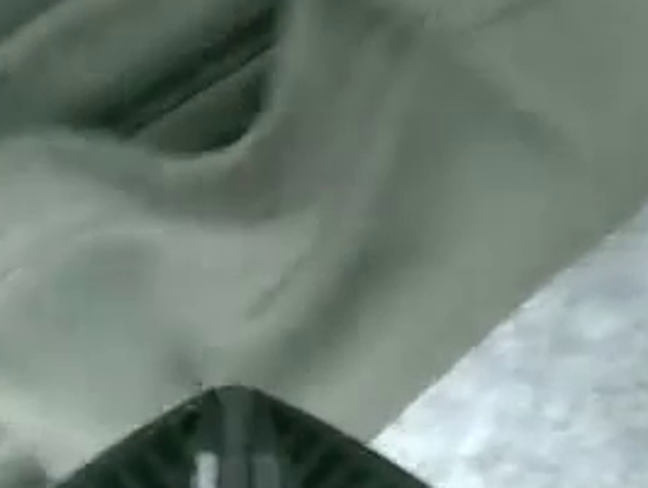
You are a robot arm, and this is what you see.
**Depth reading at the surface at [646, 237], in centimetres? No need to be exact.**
17 centimeters

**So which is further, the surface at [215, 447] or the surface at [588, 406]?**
the surface at [588, 406]

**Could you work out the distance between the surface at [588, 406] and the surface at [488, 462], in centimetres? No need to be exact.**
2 centimeters

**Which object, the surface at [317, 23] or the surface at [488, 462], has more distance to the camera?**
the surface at [488, 462]

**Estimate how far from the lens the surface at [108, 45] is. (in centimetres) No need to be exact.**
15 centimeters

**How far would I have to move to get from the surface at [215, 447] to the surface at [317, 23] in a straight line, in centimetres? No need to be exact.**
6 centimeters

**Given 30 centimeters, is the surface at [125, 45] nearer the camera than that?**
yes

